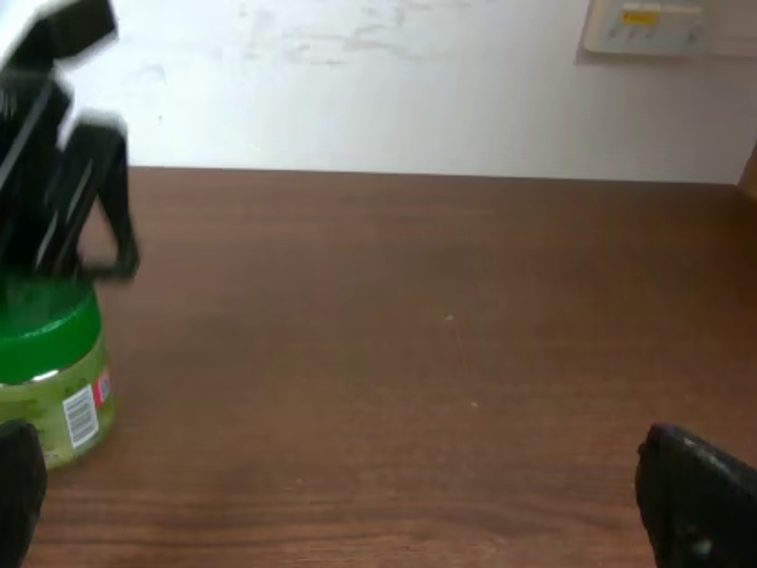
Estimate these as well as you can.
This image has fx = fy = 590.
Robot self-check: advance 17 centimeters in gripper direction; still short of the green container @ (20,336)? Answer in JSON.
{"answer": false}
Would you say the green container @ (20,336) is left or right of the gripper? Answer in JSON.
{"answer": "left"}
